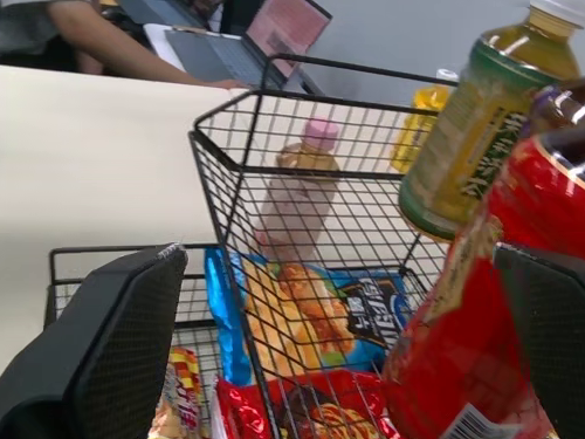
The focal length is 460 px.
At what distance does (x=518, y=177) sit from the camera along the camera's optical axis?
0.409 ft

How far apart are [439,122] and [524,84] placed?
51mm

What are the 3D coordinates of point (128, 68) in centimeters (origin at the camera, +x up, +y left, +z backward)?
(30.8, 33.5, -93.8)

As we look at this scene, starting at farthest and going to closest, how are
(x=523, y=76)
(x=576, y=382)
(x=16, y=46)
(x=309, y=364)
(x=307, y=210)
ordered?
(x=16, y=46) → (x=307, y=210) → (x=309, y=364) → (x=523, y=76) → (x=576, y=382)

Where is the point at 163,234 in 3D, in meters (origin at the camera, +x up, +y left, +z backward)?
(-0.015, 0.124, -0.445)

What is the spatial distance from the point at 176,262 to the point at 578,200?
9.7cm

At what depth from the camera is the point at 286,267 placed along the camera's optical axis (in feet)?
1.064

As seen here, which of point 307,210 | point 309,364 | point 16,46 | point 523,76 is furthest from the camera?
point 16,46

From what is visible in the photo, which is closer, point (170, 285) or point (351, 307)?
point (170, 285)

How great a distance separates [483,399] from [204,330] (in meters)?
0.264

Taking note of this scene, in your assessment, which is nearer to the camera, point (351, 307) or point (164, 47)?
point (351, 307)

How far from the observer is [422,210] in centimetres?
27.1

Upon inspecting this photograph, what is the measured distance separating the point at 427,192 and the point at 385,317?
4.05 inches

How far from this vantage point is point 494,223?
13.1 centimetres

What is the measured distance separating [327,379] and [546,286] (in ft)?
0.672

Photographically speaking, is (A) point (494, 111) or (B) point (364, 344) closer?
(A) point (494, 111)

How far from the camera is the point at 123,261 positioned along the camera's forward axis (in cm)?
8.4

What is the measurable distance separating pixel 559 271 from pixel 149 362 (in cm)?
7.4

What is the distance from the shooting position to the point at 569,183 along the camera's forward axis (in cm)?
11.2

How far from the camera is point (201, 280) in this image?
39.3 centimetres

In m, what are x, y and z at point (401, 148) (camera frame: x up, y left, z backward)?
(0.105, -0.162, -0.669)

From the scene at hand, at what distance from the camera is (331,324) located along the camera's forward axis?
30.0cm

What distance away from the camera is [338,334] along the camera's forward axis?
0.296 meters
